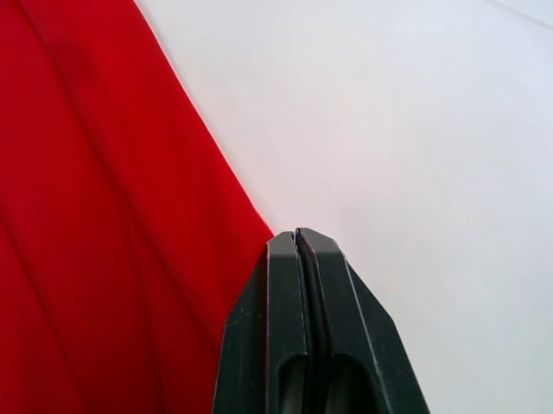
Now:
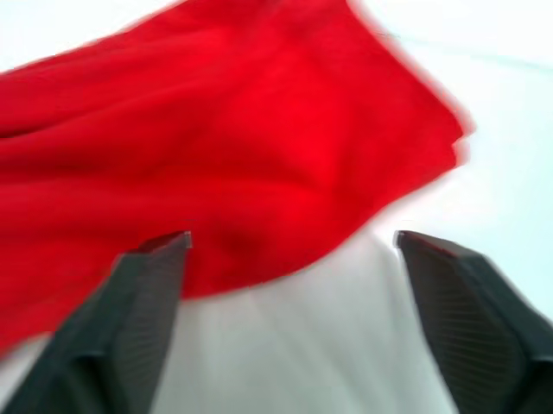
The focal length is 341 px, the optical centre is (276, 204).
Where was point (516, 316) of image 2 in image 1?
on the gripper
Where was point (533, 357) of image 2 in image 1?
on the gripper
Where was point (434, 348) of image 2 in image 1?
on the gripper
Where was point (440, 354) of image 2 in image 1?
on the gripper
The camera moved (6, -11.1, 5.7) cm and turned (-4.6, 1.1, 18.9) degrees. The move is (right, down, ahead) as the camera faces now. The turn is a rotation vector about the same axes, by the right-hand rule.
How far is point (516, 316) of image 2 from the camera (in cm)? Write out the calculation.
Same point in image 1: it moves with the camera, so can't triangulate
Estimated depth ≈ 6.0 cm
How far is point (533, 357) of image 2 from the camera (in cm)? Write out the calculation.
Same point in image 1: it moves with the camera, so can't triangulate
Estimated depth ≈ 5.6 cm
